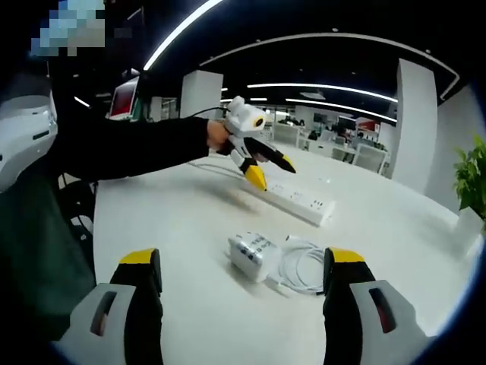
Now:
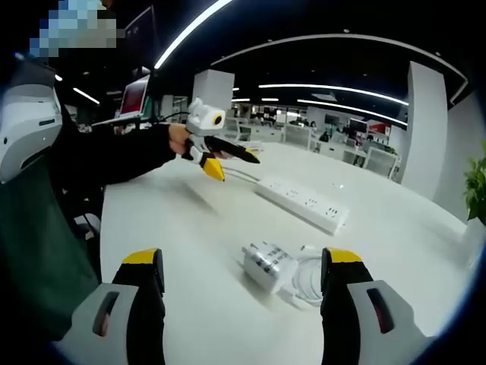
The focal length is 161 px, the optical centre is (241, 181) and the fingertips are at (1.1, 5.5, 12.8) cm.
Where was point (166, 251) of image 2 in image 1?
[161, 249]
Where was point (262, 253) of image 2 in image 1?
[246, 242]
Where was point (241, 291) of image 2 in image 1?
[228, 280]
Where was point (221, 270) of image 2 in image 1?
[209, 261]
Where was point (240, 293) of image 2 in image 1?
[227, 283]
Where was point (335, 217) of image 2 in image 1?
[320, 209]
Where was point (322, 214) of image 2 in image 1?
[307, 207]
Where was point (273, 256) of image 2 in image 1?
[257, 244]
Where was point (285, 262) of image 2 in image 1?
[268, 250]
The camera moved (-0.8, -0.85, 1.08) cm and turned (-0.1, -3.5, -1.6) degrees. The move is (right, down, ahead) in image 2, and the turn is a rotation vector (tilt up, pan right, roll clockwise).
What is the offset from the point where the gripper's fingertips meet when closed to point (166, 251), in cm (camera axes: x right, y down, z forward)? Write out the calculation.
In image 1: (161, 249)
Lens distortion: too large to triangulate
Depth by eye ~ 16.9 cm
Right of the camera ~ -9.2 cm
Down from the camera ~ 8.6 cm
From the fingertips = (right, down, depth) - fingertips = (-9.2, 8.6, 16.9) - (1.1, 5.5, 12.8) = (-10.3, 3.1, 4.1) cm
Between the fingers? no
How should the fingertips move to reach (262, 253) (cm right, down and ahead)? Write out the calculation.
In image 1: (246, 242)
Lens distortion: too large to triangulate
Depth by eye ~ 14.6 cm
Right of the camera ~ 2.1 cm
Down from the camera ~ 7.1 cm
From the fingertips = (right, down, depth) - fingertips = (2.1, 7.1, 14.6) - (1.1, 5.5, 12.8) = (1.0, 1.6, 1.8) cm
Between the fingers? no
